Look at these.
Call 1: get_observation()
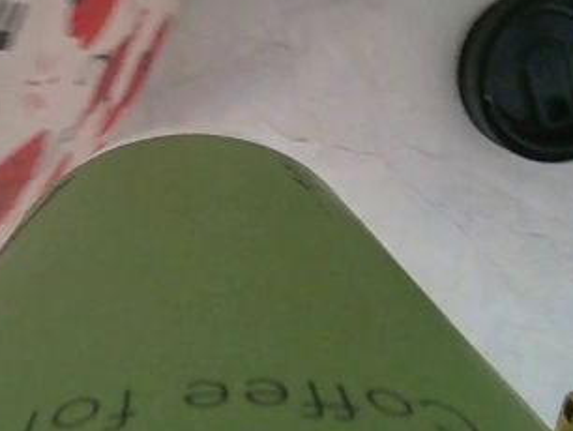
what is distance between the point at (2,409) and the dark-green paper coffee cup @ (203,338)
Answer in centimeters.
1.8
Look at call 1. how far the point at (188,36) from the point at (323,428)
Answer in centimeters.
38.4
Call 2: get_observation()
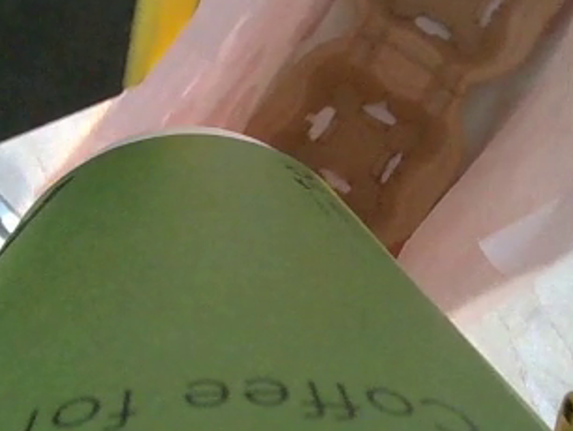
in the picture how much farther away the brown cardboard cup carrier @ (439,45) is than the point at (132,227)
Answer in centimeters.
31.7
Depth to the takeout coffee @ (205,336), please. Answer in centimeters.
6.4
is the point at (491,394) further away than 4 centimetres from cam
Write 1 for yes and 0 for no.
1
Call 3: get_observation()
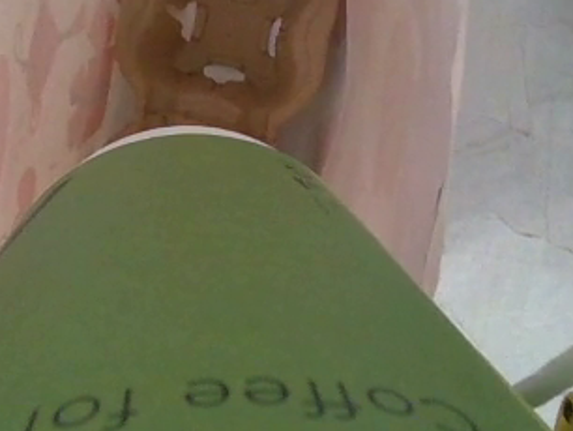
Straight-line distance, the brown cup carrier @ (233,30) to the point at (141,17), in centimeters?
5.8
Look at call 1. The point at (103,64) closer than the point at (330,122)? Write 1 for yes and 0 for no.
1
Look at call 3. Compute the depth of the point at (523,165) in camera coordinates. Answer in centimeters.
40.4
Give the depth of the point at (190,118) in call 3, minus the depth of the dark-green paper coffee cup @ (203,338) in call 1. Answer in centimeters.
29.6
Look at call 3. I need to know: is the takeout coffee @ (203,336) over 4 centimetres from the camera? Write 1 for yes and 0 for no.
1
